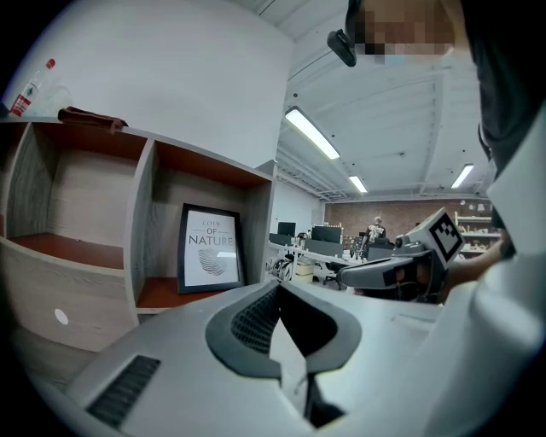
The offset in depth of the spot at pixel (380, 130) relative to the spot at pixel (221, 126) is 1.09 metres.
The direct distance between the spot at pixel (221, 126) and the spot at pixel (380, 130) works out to 2.39 metres.
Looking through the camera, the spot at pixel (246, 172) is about 0.26 metres away.
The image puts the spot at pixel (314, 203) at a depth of 4.91 metres.
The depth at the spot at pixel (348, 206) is 4.58 metres.
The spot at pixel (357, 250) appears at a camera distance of 2.06 metres.
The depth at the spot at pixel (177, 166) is 0.25 metres.
